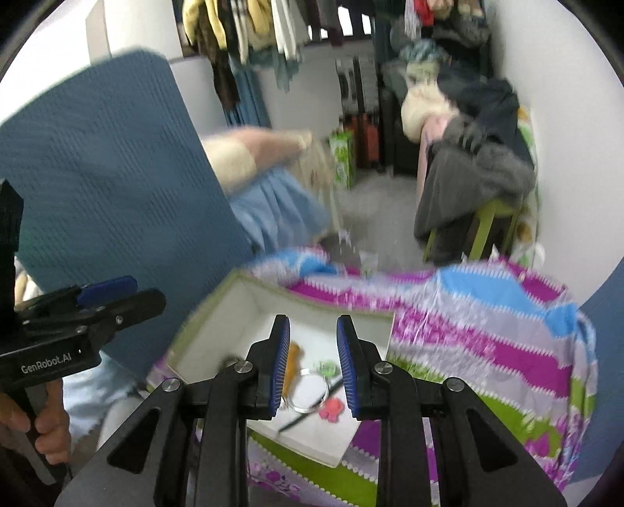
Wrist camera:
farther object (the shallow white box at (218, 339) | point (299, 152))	point (299, 152)
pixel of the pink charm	(332, 410)
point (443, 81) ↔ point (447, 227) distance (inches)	26.3
